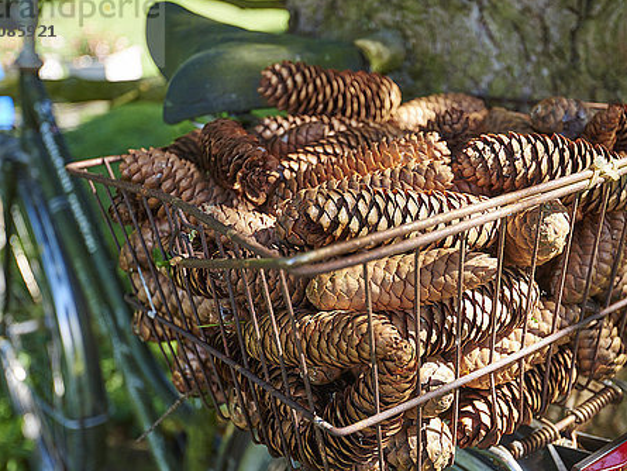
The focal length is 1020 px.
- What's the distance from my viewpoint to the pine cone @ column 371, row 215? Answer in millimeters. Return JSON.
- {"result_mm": 684}
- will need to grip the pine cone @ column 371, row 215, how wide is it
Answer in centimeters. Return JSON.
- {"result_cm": 3.7}
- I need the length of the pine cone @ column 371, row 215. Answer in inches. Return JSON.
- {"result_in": 5.7}
